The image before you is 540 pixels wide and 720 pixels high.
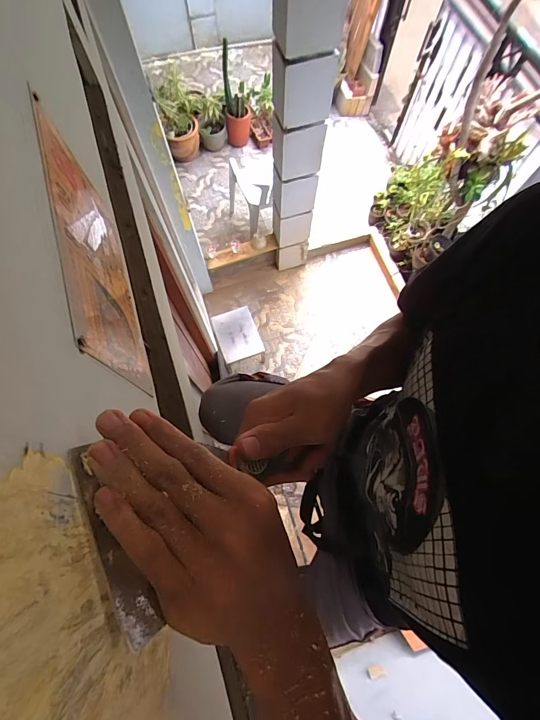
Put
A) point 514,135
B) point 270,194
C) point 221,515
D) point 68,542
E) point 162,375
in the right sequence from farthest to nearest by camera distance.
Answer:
point 270,194 > point 514,135 > point 162,375 > point 221,515 > point 68,542

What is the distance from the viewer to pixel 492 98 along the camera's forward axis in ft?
6.752

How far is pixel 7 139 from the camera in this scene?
0.408m

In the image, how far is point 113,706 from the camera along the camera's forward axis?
150 mm

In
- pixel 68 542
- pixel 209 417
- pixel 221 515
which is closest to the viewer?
pixel 68 542

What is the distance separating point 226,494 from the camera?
189 mm

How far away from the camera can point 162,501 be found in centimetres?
18.1

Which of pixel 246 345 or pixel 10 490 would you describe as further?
pixel 246 345

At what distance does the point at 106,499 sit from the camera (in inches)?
6.80

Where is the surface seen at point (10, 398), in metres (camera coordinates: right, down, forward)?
(-0.436, 0.065, 0.589)

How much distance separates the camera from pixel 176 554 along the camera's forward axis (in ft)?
0.565

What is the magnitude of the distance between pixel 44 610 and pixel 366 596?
55.3 centimetres

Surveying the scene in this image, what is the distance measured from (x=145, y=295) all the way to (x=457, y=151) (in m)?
2.293

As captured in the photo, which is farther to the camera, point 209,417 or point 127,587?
point 209,417

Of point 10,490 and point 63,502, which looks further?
point 63,502

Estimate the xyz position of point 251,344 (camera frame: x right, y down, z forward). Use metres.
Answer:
(-0.137, -0.112, 2.591)

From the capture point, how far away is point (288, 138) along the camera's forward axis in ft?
5.838

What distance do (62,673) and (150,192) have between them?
1942mm

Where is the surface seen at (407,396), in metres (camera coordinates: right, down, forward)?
(0.130, 0.035, 0.331)

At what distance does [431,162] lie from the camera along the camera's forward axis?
7.848ft

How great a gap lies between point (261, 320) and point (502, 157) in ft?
6.033

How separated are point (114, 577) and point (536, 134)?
2843 mm

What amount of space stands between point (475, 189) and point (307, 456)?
249.4 centimetres
